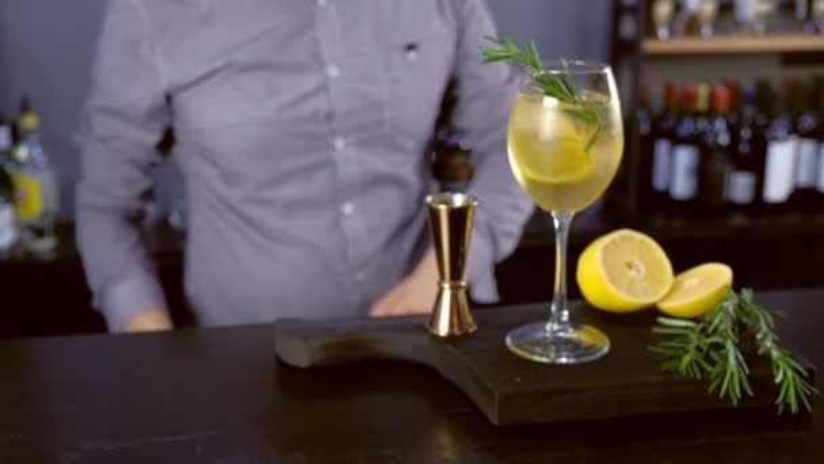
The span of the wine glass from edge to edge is 0.08 m.
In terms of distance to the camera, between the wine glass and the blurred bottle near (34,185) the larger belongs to the blurred bottle.
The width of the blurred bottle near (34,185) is 0.07 m.
